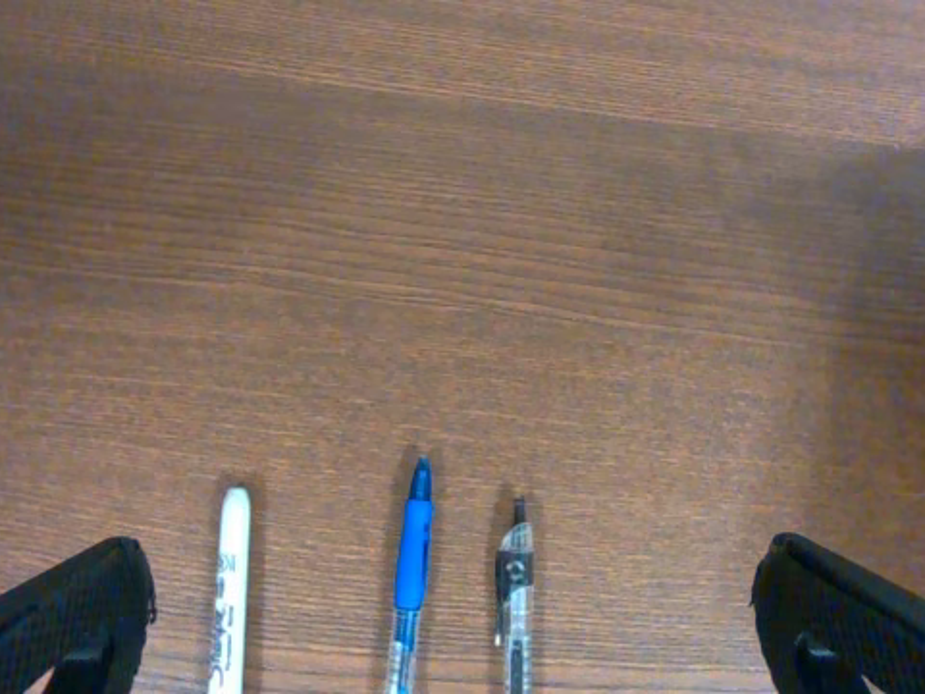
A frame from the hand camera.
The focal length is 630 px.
- gripper advance to level with the white marker at x=237, y=509: 120 millimeters
- the blue pen at x=417, y=513 left/right from fingers: left by 18 millimeters
- required lateral move for the white marker at x=237, y=509: left
